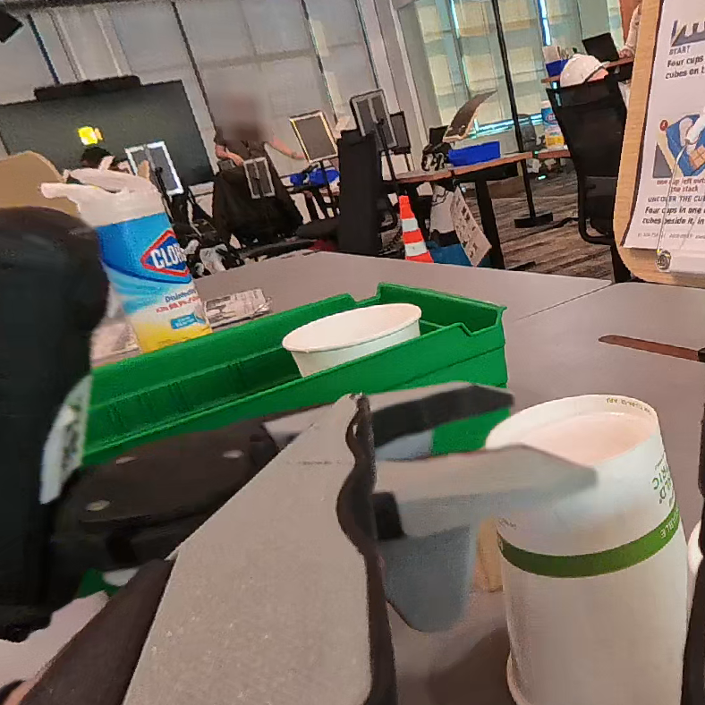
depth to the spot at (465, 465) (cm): 21.5
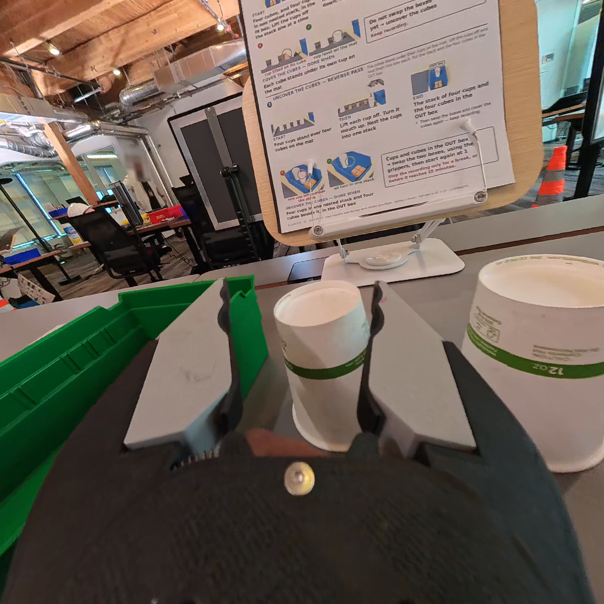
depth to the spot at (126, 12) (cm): 361.5
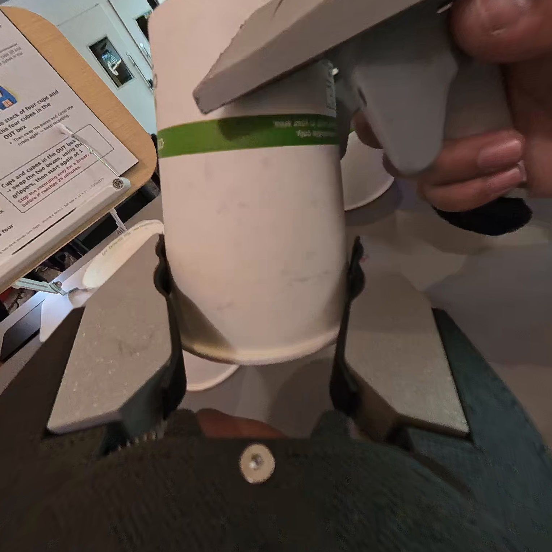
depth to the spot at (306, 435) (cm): 17.3
